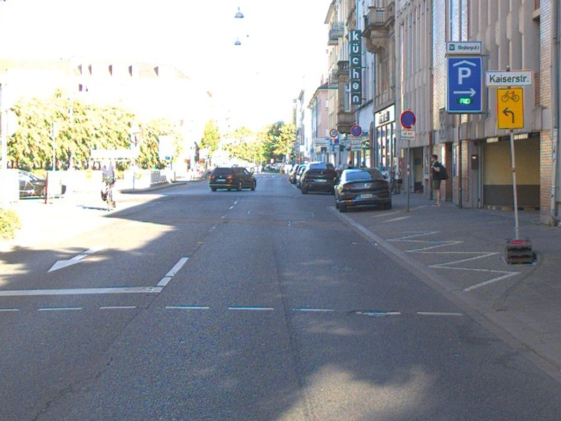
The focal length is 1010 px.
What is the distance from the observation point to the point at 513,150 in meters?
33.6

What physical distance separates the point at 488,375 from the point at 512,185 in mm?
26722

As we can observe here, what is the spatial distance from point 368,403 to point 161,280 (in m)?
7.16

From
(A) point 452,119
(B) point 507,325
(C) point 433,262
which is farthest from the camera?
(A) point 452,119

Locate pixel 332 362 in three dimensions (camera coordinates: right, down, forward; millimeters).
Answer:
(411, 1153, 8146)

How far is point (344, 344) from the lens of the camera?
9025 millimetres

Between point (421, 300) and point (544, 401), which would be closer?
point (544, 401)

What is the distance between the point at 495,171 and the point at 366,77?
34468 mm

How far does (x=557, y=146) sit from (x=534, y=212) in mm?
6603

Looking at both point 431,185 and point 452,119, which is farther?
point 431,185

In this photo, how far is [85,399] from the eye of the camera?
693 centimetres

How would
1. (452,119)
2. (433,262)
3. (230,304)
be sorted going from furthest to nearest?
(452,119) > (433,262) > (230,304)

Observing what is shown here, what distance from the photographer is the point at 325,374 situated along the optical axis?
25.4ft

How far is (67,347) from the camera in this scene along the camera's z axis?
8820mm

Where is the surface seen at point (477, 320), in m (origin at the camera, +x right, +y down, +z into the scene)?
(2.06, 1.09, 10.62)

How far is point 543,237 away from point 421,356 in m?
11.9

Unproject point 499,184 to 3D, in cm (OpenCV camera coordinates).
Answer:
(727, -82, 3362)

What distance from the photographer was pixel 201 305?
37.0 ft

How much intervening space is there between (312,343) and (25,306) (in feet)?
13.2

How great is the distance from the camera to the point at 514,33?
26711 millimetres

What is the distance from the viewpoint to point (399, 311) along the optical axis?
11267mm

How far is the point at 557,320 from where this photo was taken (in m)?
10.3

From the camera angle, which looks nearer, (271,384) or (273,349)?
(271,384)
